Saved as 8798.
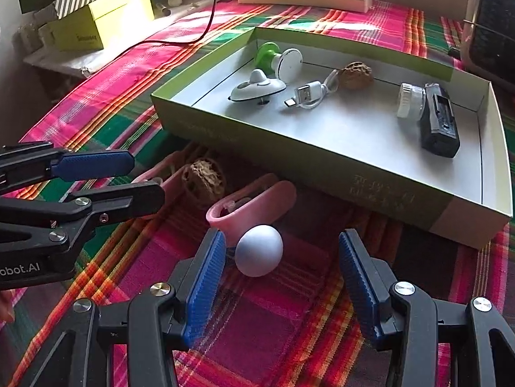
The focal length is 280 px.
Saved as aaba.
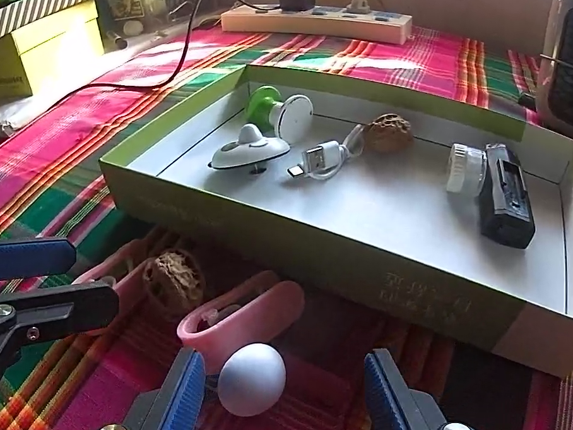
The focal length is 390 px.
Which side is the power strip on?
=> right
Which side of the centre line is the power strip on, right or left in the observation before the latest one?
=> right
